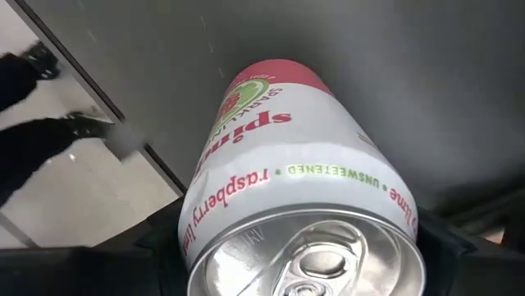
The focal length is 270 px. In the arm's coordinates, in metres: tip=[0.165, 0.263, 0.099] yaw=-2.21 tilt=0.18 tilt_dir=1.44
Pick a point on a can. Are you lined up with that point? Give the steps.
Can: at (298, 223)
Spot straight below the gripper: (289, 194)
Gap right in the image ≈ 0.004 m
Gap up in the image ≈ 0.019 m, ignoring height (the point only appears below the landing spot because of the viewpoint)
Image right, in the arm's axes = (cos(yaw), sin(yaw)) = (cos(-2.21), sin(-2.21)) = (-0.597, -0.803)
Image up, in the arm's axes = (-sin(yaw), cos(yaw)) = (0.803, -0.597)
Move = gap right × image right + gap up × image up = 0.004 × (-0.597, -0.803) + 0.019 × (0.803, -0.597) = (0.013, -0.015) m
Goal = tip + move = (0.165, 0.263) + (0.013, -0.015) = (0.178, 0.248) m
Length of the move = √(0.013² + (-0.015)²) = 0.01985 m
Lined up (within 0.02 m)? 0.01985 < 0.02, so yes
